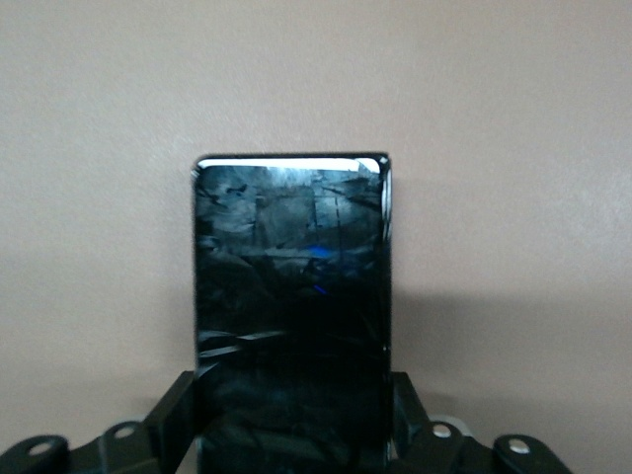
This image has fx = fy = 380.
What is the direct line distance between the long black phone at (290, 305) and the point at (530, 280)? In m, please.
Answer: Roughly 0.104 metres.
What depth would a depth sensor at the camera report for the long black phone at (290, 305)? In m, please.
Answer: Roughly 0.136 metres.
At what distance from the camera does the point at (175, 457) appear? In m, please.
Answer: Roughly 0.126 metres.
